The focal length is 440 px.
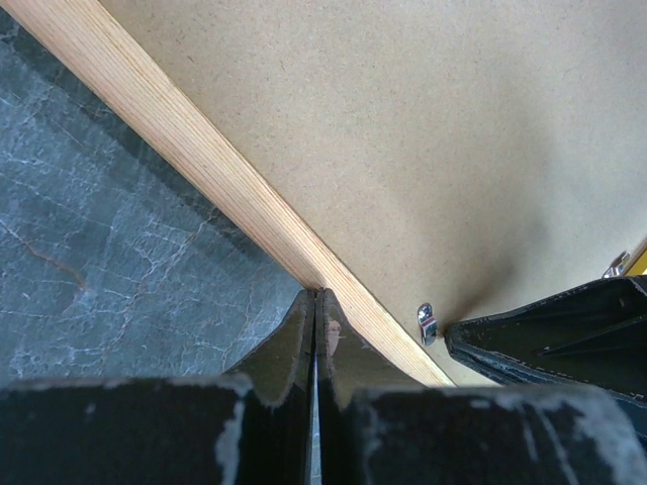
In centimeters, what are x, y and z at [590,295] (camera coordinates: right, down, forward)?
(11.3, 2.3, 18.5)

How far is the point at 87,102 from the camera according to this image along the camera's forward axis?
11.4cm

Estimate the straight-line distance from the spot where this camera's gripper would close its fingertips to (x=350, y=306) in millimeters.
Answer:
16

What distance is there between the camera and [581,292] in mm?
185

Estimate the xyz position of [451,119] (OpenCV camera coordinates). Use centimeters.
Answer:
(4.7, -4.5, 16.1)

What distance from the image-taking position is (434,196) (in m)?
0.170

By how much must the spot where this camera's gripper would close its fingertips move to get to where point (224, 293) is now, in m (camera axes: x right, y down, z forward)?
(-0.032, -0.001, 0.005)

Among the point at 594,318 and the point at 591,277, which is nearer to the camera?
the point at 594,318

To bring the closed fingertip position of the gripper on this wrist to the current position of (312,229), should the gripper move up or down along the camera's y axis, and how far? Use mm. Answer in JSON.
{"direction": "up", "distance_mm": 23}

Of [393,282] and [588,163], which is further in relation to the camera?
[588,163]

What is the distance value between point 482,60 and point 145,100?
0.119 metres

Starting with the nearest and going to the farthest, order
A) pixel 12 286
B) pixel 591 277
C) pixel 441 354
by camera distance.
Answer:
1. pixel 12 286
2. pixel 441 354
3. pixel 591 277

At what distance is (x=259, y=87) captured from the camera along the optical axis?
0.407 feet

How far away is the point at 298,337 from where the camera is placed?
9.8 cm

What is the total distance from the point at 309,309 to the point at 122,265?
61mm

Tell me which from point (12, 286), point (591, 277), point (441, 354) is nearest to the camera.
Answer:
point (12, 286)

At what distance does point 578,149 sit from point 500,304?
0.082m

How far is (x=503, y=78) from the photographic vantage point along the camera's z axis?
16.6 cm

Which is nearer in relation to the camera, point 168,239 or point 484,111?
point 168,239

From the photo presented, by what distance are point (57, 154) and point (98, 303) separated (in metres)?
0.046

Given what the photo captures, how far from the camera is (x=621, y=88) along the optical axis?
8.00 inches

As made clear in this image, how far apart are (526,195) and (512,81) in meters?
0.053

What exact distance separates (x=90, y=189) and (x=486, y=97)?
14.1 cm

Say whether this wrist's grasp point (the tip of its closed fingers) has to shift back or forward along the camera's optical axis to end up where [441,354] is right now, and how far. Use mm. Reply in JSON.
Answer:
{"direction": "forward", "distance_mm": 59}

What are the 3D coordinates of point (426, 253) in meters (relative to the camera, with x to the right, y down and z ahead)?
(0.042, 0.004, 0.179)

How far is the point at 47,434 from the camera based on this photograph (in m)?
0.031

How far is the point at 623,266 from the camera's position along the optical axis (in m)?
0.262
